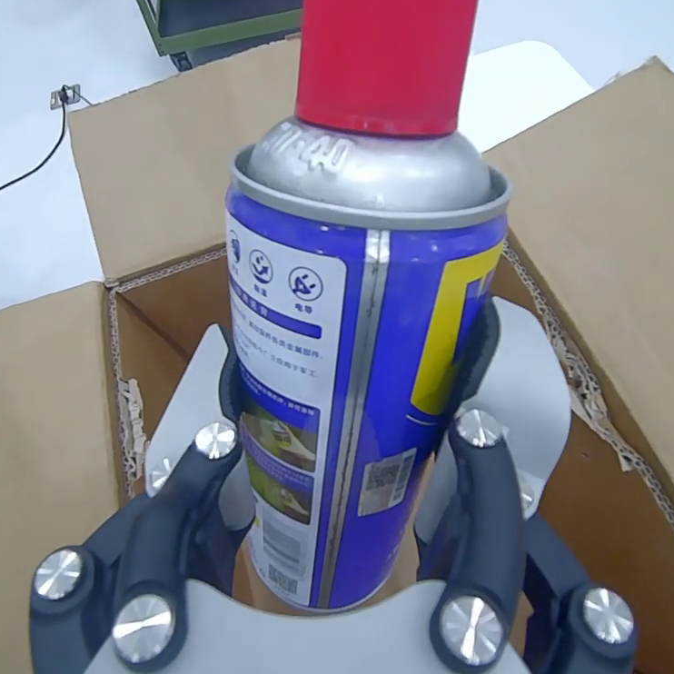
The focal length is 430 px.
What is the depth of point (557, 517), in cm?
28.3
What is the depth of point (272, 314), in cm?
9.0
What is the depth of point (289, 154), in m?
0.08
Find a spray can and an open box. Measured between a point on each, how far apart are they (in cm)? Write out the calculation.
Spray can: pixel (356, 258), depth ≈ 7.7 cm
Open box: pixel (669, 276), depth ≈ 19.6 cm
Gap in the image plane ≈ 15.4 cm
Depth gap = 19.6 − 7.7 = 11.9 cm
Distance = √(gap in the image plane² + depth gap²) = √(15.4² + 11.9²) = 19.5 cm
